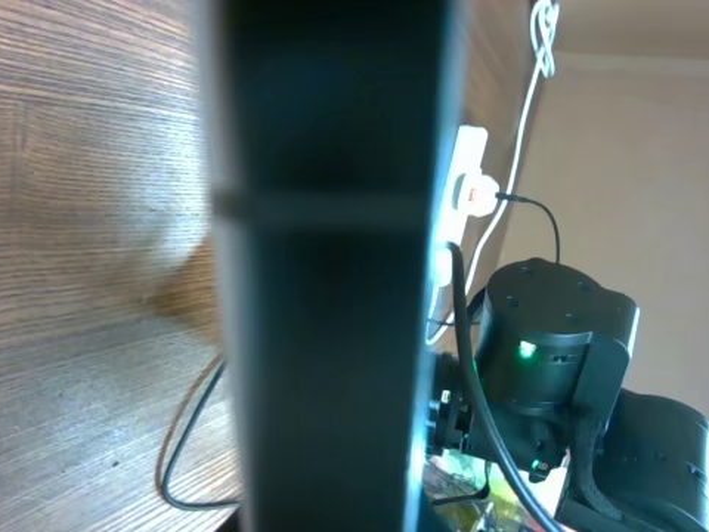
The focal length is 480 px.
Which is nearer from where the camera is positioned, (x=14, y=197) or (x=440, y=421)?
(x=14, y=197)

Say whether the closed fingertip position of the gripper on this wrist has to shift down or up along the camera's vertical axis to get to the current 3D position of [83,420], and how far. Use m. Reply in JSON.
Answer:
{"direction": "down", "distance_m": 0.046}

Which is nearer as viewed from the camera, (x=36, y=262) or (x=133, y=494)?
(x=36, y=262)

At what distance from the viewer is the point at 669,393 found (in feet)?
2.80

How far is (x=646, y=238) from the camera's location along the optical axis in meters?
0.87

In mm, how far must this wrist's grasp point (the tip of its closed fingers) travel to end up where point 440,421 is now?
199

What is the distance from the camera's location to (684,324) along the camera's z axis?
2.751 feet

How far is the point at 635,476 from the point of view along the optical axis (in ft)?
0.79

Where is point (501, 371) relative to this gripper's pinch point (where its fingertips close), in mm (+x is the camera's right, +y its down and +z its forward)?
(77, 19, 146)

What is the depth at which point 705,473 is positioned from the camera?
0.24 meters

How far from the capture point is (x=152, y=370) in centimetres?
27.5

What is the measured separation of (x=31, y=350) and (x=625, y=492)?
11.39 inches

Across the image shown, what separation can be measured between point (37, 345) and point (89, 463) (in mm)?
82

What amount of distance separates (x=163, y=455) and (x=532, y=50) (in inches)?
31.20

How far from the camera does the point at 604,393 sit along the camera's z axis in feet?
0.76

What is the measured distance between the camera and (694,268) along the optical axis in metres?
0.83

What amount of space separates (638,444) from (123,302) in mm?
280

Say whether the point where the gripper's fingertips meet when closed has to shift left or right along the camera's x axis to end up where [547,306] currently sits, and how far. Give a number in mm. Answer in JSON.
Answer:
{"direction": "right", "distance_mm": 96}

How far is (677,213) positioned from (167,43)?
90.2 cm

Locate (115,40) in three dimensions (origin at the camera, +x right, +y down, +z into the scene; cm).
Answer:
(-10.6, -10.0, 20.8)

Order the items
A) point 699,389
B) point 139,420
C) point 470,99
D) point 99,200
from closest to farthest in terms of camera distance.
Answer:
point 99,200 → point 139,420 → point 470,99 → point 699,389

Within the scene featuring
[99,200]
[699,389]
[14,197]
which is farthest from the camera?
[699,389]

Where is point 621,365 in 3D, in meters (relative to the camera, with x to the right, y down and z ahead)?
(0.121, 0.045, 0.219)

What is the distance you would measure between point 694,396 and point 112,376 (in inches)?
37.10

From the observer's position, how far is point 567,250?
92.5 cm

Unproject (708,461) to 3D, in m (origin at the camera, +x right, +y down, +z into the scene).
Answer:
(0.181, 0.100, 0.248)

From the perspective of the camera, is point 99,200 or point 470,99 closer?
point 99,200
